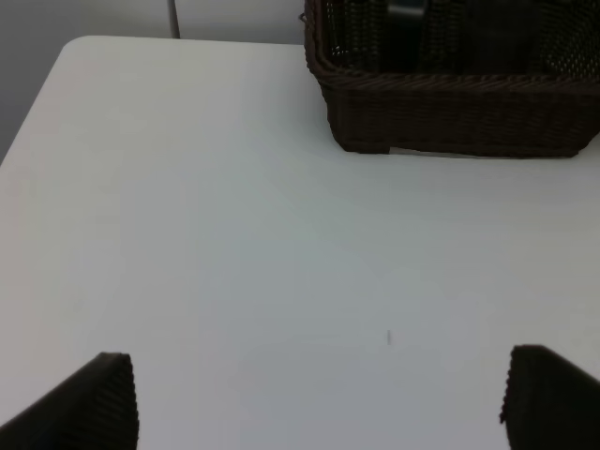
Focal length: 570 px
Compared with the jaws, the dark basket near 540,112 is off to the right.
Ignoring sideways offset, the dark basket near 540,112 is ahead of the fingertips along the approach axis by 38 cm.
